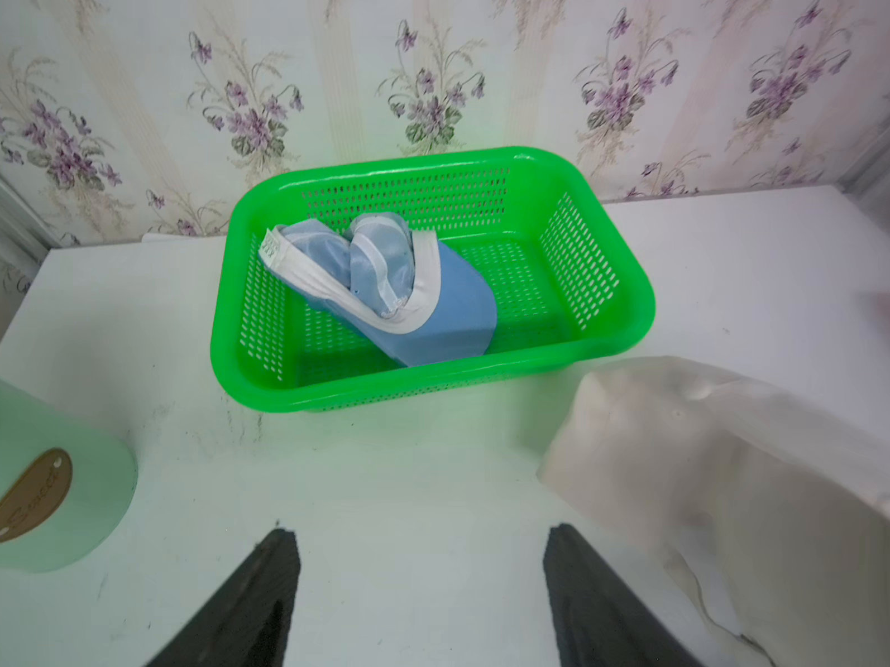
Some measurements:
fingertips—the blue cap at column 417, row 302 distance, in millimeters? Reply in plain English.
approx 333mm
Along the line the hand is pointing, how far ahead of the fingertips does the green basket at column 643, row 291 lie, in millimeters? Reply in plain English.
Around 243mm to go.
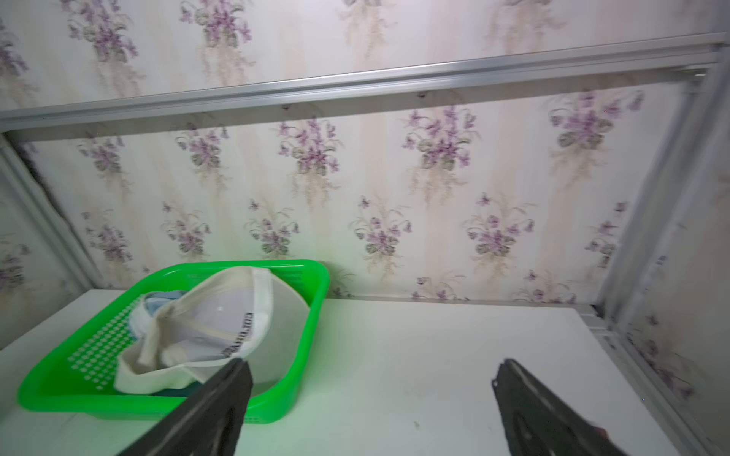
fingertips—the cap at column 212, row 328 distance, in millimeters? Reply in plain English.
approx 449mm
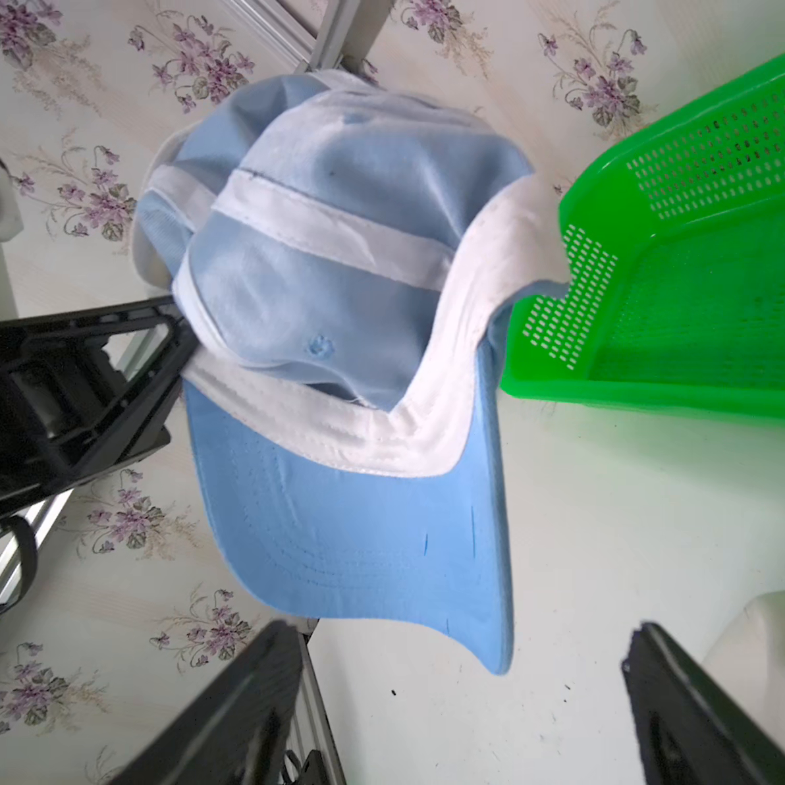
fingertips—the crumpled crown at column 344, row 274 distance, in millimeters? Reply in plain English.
approx 104mm
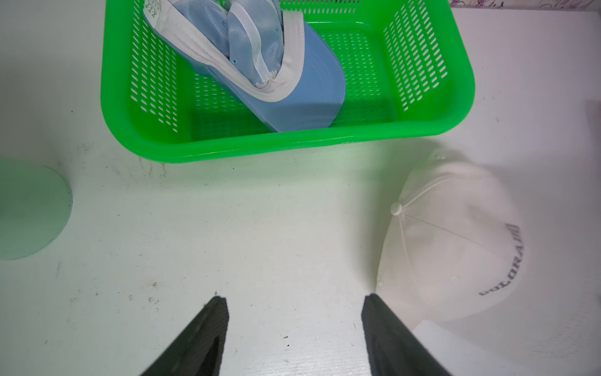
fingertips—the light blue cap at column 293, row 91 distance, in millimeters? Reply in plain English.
approx 274mm
